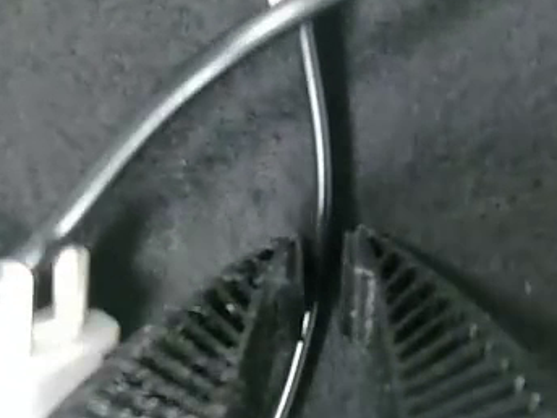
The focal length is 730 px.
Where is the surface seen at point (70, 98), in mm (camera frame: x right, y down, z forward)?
(-34, -18, 125)

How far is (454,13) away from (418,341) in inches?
1.84

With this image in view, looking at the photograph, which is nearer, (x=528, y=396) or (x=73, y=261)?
(x=528, y=396)

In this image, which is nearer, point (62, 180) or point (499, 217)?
point (499, 217)

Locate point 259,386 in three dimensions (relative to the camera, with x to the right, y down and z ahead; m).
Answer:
(-0.002, 0.025, 0.108)

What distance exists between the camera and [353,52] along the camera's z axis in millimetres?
109

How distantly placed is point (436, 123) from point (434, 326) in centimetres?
3.0

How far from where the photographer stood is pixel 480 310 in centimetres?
10.3

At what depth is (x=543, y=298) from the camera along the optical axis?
0.110 meters

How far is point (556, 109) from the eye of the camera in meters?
0.102

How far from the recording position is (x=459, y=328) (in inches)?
3.96

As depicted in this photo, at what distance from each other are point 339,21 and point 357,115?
14mm

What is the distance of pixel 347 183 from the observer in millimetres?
115

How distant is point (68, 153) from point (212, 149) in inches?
1.01

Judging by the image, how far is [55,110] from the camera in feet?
0.415

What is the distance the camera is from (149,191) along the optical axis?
125 mm

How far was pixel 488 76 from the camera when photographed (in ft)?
0.342

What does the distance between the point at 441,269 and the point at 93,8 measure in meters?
0.069

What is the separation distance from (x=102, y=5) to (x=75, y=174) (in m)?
0.029

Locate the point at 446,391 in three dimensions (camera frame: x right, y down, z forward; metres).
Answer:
(0.021, 0.023, 0.093)

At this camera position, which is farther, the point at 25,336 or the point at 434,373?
the point at 25,336
